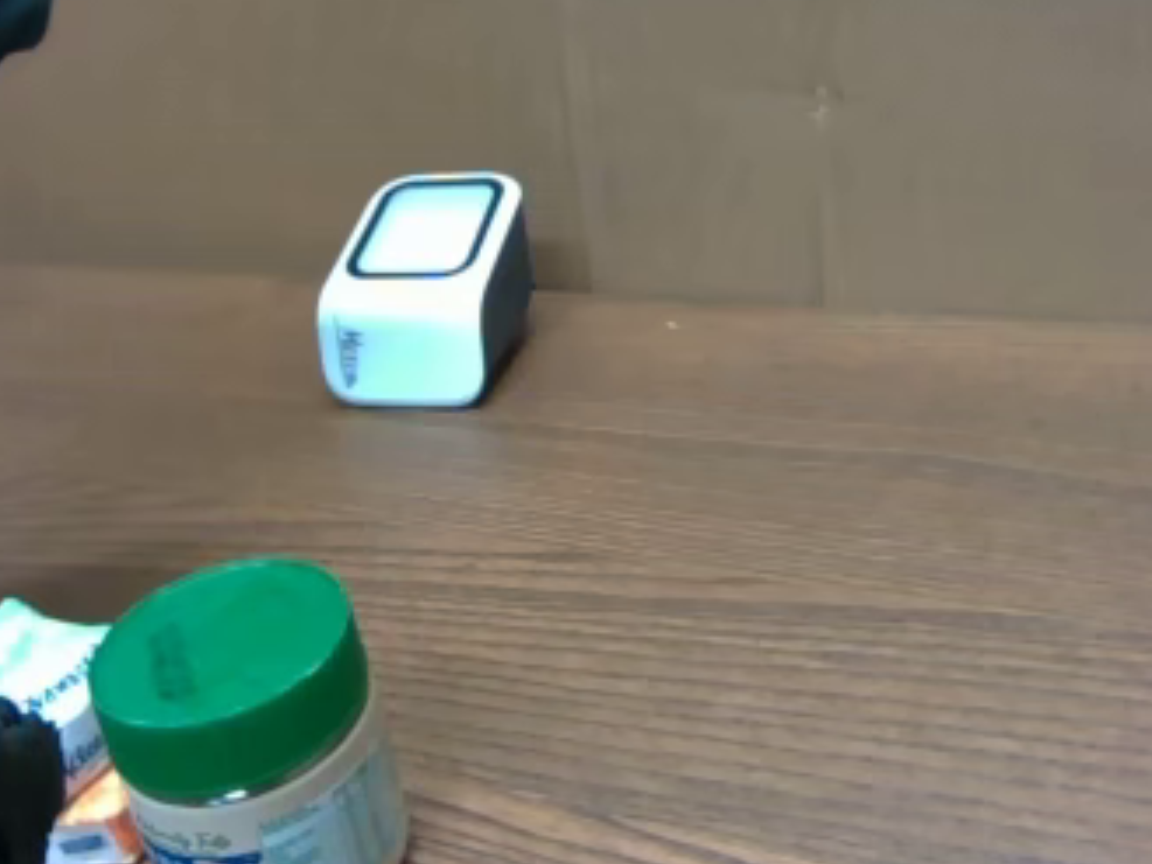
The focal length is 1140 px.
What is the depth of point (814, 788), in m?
0.33
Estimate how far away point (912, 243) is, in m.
0.62
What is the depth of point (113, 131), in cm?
82.4
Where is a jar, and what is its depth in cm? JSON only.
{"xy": [232, 683], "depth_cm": 27.0}
